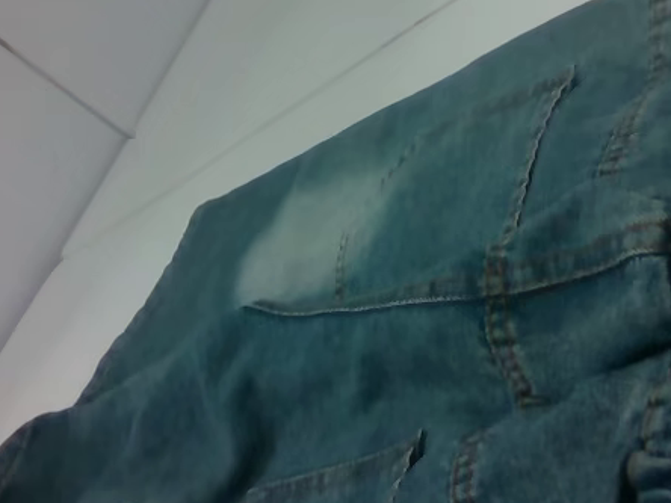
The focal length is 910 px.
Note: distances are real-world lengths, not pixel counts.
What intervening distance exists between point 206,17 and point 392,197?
85.6 cm

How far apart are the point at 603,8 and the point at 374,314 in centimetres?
17.1

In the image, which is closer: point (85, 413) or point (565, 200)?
point (565, 200)

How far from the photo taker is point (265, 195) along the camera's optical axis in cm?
61.1

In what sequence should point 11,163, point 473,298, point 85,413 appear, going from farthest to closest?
point 11,163, point 85,413, point 473,298

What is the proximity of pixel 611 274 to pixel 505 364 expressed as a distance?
0.05 m

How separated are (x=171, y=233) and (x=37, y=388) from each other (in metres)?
0.18

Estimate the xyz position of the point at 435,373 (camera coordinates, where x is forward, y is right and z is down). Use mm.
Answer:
(330, 36, 44)

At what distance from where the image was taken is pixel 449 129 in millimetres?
448

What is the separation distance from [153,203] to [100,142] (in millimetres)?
302

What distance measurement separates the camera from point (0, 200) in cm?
103.2

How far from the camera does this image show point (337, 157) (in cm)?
54.5

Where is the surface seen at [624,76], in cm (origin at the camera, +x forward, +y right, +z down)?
(35.4, 11.2, -6.8)

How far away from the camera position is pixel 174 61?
121.8 centimetres

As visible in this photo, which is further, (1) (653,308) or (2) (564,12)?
(2) (564,12)

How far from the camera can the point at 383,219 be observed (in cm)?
44.9

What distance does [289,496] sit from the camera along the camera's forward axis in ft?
1.21

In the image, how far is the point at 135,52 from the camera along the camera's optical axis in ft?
3.88

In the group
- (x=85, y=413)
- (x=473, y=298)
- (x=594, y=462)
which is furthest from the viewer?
(x=85, y=413)

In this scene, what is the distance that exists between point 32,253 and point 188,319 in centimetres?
51.9

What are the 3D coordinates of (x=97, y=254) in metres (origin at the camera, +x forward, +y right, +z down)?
(0.912, -0.236, 0.003)

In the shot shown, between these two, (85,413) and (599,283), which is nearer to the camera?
(599,283)

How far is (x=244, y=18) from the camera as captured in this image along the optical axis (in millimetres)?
1048
